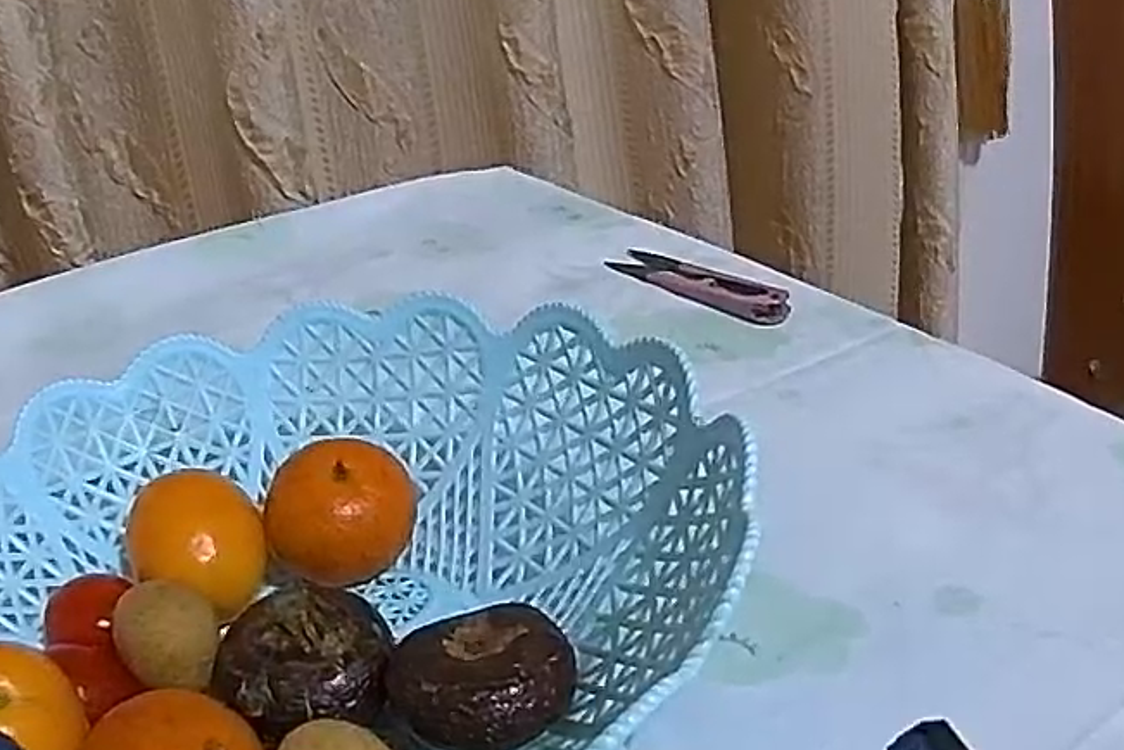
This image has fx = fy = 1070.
Q: Could you tell me whether the dark wrinkled fruit @ (480, 683) would fit into a gap 2 cm wide? (yes/no)
A: no
Q: What distance is the light blue lattice basket from the camera at?
A: 26.4 cm
